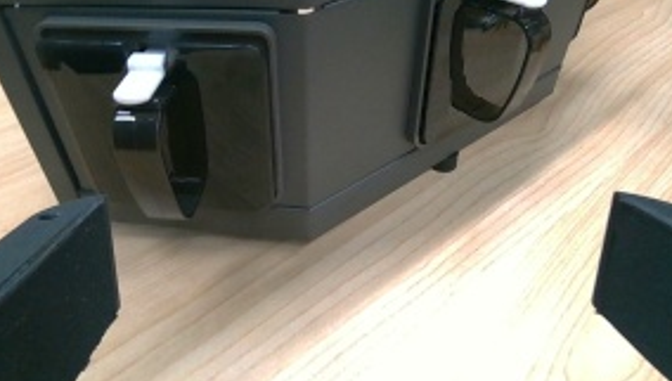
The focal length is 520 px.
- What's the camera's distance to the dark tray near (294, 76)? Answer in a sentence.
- Seen from the camera, the dark tray near (294, 76) lies at a depth of 0.18 m.
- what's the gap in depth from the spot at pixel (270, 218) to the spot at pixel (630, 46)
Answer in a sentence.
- Seen from the camera, the spot at pixel (630, 46) lies further off than the spot at pixel (270, 218) by about 0.19 m.
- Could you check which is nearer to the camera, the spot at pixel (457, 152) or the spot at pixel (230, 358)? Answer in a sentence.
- In this photo, of the spot at pixel (457, 152) and the spot at pixel (230, 358), the one closer to the camera is the spot at pixel (230, 358).
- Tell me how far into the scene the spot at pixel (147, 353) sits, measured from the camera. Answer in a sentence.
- The camera sees the spot at pixel (147, 353) at a depth of 0.20 m.
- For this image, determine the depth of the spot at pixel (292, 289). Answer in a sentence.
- The estimated depth of the spot at pixel (292, 289) from the camera is 0.23 m.
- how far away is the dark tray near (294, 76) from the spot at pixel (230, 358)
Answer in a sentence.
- As the crow flies, the spot at pixel (230, 358) to the dark tray near (294, 76) is 0.11 m.
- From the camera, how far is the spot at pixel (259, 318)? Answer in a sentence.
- Seen from the camera, the spot at pixel (259, 318) lies at a depth of 0.22 m.
